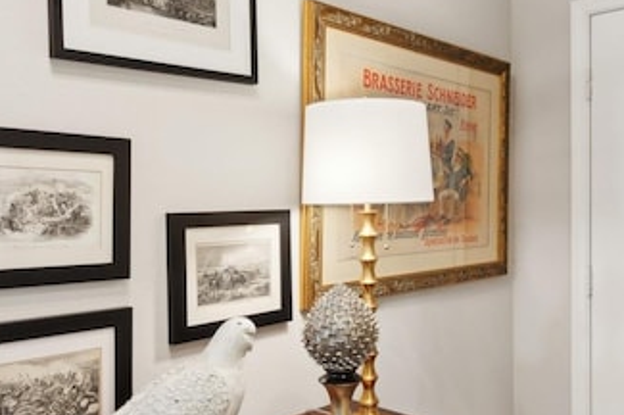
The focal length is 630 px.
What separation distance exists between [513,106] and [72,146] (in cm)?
178

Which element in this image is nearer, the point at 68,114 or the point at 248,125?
the point at 68,114

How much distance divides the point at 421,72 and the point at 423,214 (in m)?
0.47

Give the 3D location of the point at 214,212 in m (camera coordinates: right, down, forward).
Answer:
(-0.22, 0.01, 1.50)

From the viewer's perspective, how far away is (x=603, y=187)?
222 cm

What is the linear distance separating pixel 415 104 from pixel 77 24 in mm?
739

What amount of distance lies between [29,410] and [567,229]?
1.88 meters

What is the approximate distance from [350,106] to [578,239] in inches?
50.9

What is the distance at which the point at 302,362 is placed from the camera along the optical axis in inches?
67.2

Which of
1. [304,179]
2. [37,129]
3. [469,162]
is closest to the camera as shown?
[37,129]

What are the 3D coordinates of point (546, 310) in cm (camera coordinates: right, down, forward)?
(93, 41, 239)

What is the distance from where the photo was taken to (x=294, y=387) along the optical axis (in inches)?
66.2

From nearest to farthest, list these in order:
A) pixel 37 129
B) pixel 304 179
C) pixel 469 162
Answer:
pixel 37 129 < pixel 304 179 < pixel 469 162

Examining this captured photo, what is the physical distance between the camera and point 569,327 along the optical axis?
2.33 metres

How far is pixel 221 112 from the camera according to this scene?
1530 mm

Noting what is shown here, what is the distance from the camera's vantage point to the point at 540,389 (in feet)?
7.91

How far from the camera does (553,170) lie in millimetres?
2366

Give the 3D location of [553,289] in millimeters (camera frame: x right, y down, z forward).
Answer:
(951, 320, 2373)

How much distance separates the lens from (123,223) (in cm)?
134

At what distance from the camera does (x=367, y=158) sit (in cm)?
142

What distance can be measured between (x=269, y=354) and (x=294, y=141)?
0.56m

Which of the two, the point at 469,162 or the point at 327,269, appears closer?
the point at 327,269

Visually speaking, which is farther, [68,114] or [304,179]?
[304,179]
